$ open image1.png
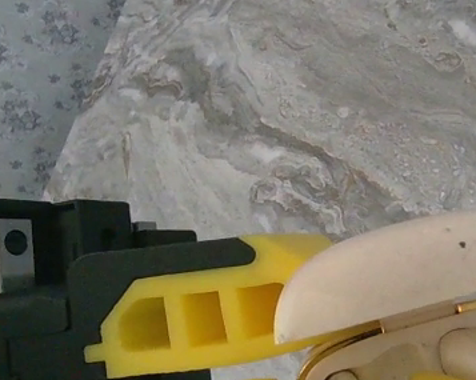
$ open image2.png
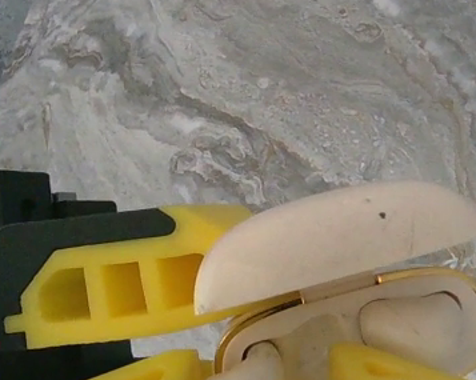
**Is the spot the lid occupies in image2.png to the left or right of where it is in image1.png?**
left

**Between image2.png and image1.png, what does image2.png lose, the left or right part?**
left

